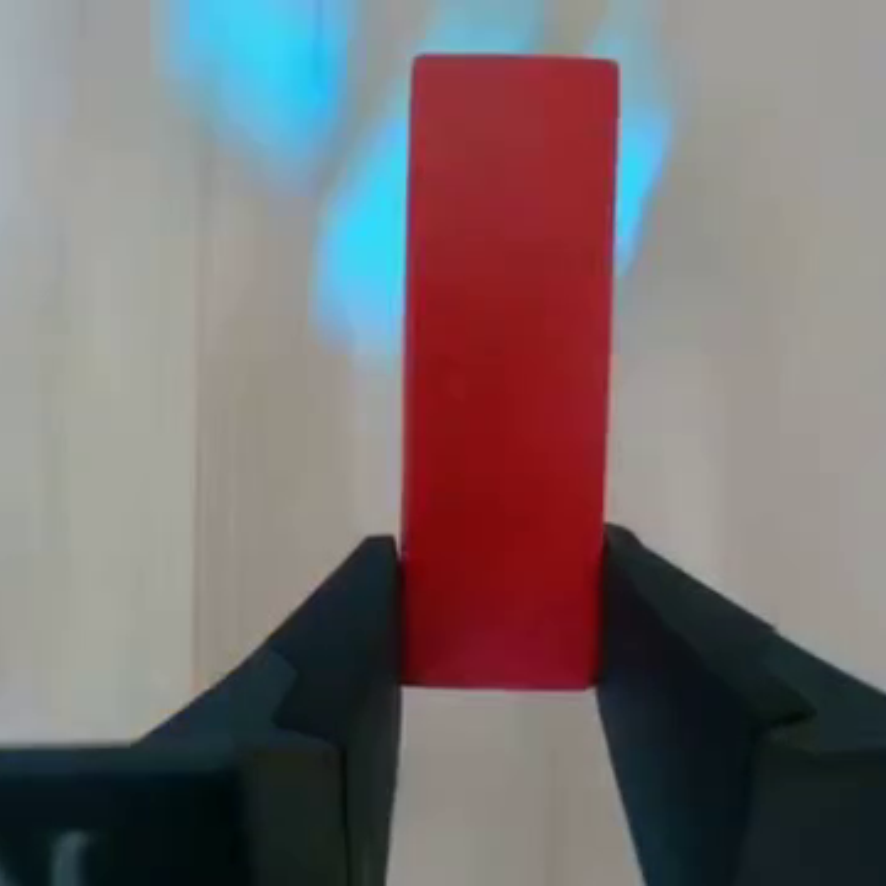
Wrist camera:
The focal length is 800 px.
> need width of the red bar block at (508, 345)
~1.0 inches
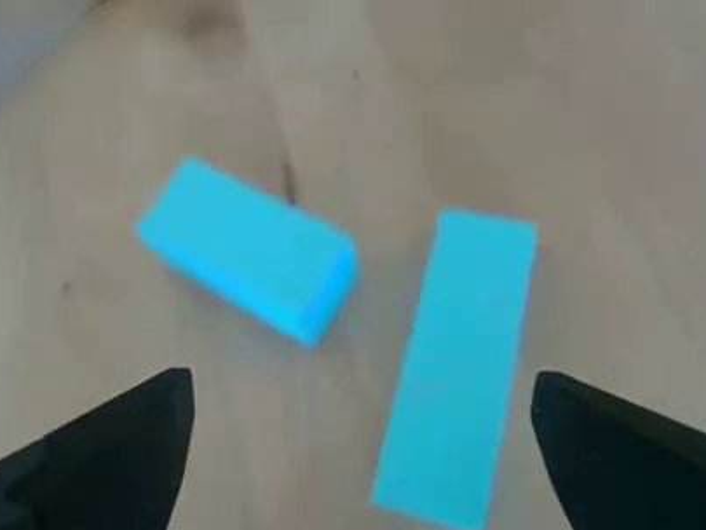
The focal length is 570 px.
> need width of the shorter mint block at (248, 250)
~1.4 inches
